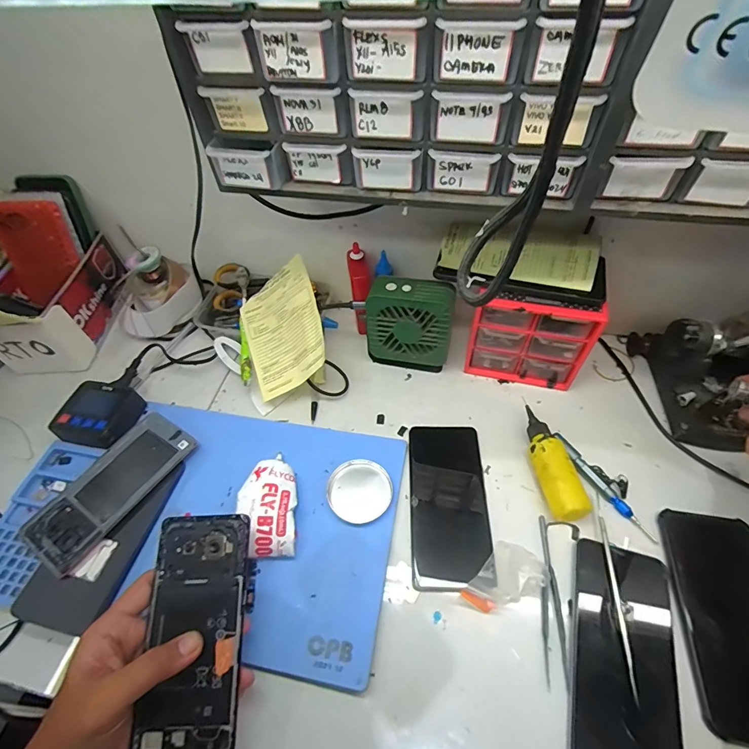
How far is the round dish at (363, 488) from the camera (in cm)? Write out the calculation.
Endpoints: (326, 492), (393, 492)
Physical size ≈ 6.7 cm
Apparent size = 393 - 326 = 67 px
Focal length ≈ 410 px
Depth = focal length · physical size / apparent size = 410 · 6.7 / 67 = 41.0 cm
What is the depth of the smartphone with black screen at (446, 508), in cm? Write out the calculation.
Endpoints: (449, 426), (453, 591)
Physical size ≈ 16.4 cm
Apparent size = √((453 - 449)² + (591 - 426)²) = 165 px
Depth = focal length · physical size / apparent size = 410 · 16.4 / 165 = 40.8 cm
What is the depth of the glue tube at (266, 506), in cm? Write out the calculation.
Endpoints: (266, 459), (266, 558)
Physical size ≈ 9.4 cm
Apparent size = 558 - 459 = 99 px
Depth = focal length · physical size / apparent size = 410 · 9.4 / 99 = 38.9 cm
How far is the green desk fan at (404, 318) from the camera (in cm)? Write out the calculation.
Endpoints: (410, 278), (410, 369)
Physical size ≈ 10.6 cm
Apparent size = 369 - 278 = 91 px
Depth = focal length · physical size / apparent size = 410 · 10.6 / 91 = 47.8 cm
